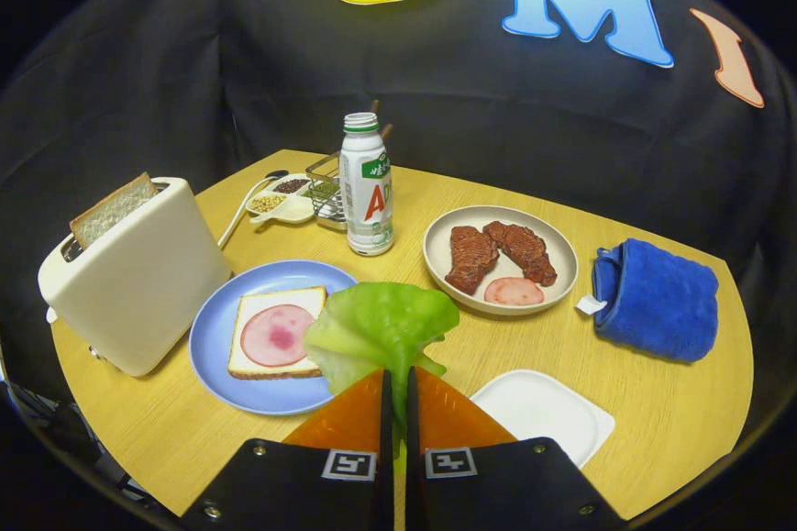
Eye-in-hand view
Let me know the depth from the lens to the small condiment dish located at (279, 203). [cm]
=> 51.6 centimeters
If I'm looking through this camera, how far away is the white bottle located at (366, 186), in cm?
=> 33.6 centimeters
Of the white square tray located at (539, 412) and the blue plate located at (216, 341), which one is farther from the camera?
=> the blue plate
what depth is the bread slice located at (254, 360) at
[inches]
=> 10.2 inches
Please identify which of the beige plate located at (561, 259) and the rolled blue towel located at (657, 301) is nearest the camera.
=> the rolled blue towel
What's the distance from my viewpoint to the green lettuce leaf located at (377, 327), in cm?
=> 15.5 centimeters
